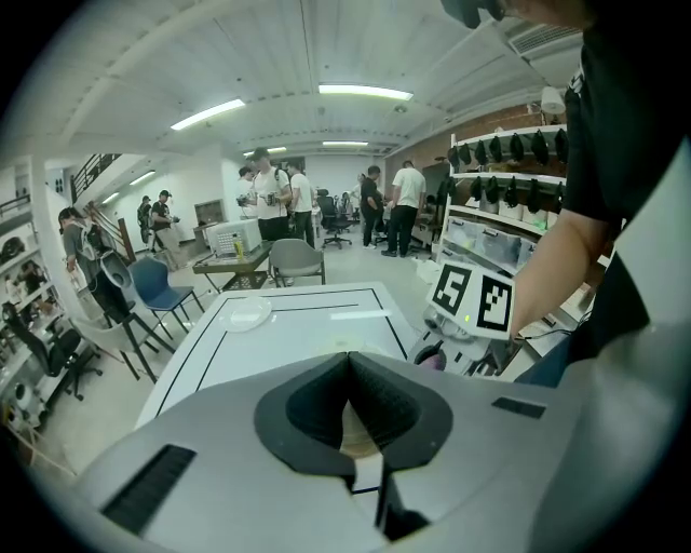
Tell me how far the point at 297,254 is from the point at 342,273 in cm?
140.9

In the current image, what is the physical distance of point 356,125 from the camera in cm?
373.3

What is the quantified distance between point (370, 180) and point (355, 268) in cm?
178.5

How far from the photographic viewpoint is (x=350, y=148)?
208.69 inches

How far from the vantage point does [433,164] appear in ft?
10.729

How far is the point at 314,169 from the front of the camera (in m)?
5.619

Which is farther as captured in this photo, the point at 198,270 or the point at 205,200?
the point at 205,200

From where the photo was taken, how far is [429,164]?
11.252ft

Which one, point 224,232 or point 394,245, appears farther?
point 394,245

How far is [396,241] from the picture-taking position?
3.342 metres

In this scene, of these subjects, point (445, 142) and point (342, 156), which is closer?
point (445, 142)

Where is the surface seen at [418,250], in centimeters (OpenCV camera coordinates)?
(171.5, -58.3, 371.0)

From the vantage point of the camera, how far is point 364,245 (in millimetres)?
4015

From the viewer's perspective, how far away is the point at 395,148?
483.8 cm

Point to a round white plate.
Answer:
(246,314)

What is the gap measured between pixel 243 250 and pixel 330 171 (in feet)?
18.481

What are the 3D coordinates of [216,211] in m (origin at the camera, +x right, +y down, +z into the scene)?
(-4.008, -1.941, 4.035)

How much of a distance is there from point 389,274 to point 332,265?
3.738 feet
